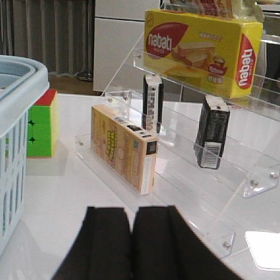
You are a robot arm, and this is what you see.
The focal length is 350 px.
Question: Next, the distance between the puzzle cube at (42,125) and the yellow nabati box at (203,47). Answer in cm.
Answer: 27.0 cm

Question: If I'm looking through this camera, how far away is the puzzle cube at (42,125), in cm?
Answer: 55.0 cm

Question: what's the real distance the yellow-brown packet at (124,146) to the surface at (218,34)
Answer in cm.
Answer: 19.1 cm

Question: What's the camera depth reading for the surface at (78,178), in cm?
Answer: 52.2 cm

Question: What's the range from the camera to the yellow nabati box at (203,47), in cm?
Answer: 46.2 cm

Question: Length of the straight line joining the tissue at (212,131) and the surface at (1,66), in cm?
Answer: 24.5 cm

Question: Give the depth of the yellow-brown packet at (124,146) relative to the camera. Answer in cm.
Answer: 49.8 cm

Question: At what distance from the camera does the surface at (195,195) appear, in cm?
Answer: 50.7 cm

